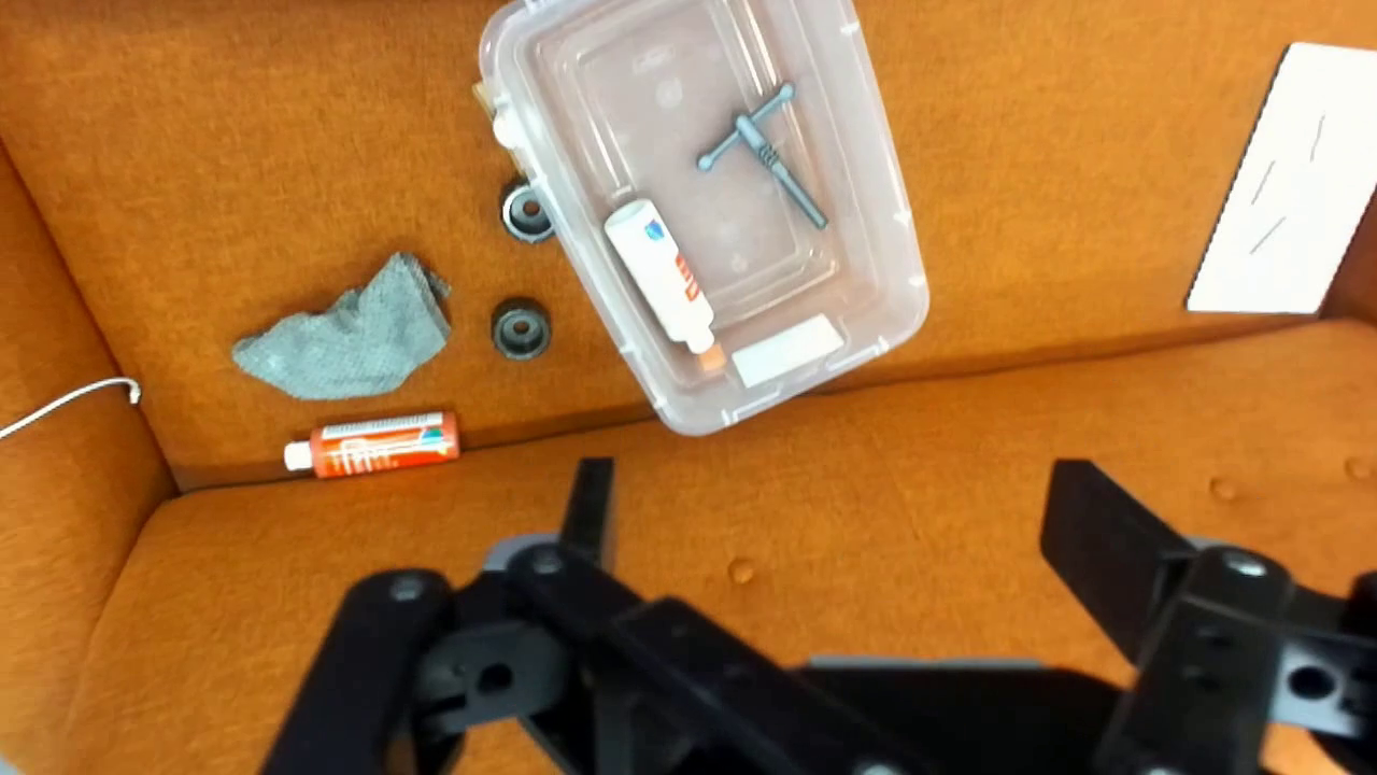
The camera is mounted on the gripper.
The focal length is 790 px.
### Express the location of the orange bottle relative to the camera as a 3D vector in inches, with the axes being x forward, y left, z up.
32.8, 12.4, -2.3

